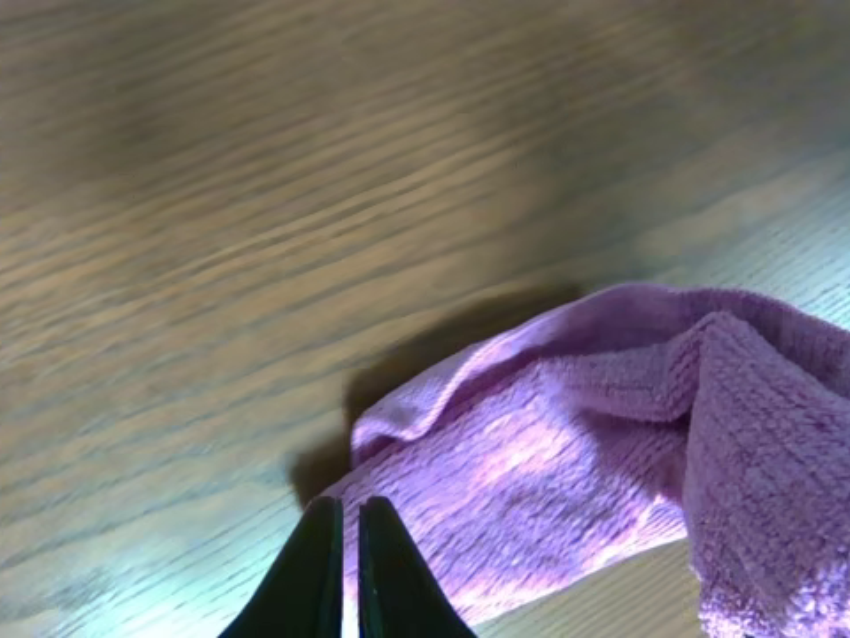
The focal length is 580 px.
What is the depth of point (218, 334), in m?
0.21
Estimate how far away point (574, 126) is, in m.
0.25
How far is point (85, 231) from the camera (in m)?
0.20
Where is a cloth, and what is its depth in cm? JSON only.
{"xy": [670, 415], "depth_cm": 18.3}
